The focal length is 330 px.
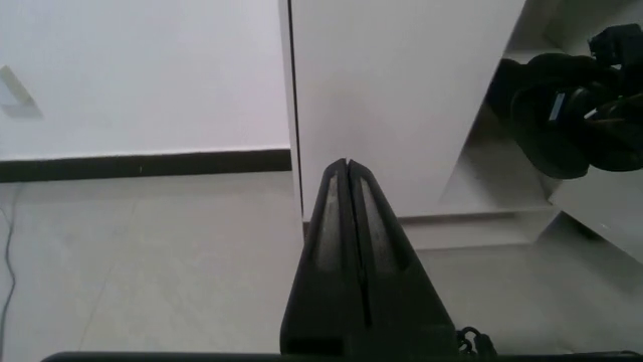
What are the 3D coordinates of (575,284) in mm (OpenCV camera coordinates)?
(457, 173, 568)

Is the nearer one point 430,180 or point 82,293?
point 430,180

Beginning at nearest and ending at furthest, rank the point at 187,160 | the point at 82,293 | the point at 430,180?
the point at 430,180
the point at 82,293
the point at 187,160

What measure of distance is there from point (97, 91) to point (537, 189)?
769 millimetres

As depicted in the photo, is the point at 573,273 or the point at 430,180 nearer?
the point at 430,180

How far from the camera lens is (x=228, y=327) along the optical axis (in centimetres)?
52.1

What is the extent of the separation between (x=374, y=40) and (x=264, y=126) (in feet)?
1.24

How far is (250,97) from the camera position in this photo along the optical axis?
597mm

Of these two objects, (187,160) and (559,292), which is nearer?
(559,292)

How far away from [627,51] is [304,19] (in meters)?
0.28

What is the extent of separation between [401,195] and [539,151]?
18.3cm

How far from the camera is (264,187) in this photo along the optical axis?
689 mm

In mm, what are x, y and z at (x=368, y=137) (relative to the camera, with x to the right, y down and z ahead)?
(60, -58, 388)

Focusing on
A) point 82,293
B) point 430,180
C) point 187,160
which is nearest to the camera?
point 430,180

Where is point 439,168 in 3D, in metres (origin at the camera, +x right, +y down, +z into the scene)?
(0.165, -0.024, 0.439)

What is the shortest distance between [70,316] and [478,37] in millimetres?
699

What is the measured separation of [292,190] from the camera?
2.260ft

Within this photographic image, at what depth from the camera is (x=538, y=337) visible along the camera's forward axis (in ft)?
1.68

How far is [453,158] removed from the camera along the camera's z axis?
0.43 m

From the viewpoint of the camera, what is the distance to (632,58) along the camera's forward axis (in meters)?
0.28

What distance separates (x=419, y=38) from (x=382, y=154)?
146 mm

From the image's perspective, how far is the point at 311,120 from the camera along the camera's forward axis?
362 millimetres

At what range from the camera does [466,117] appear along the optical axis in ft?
1.24
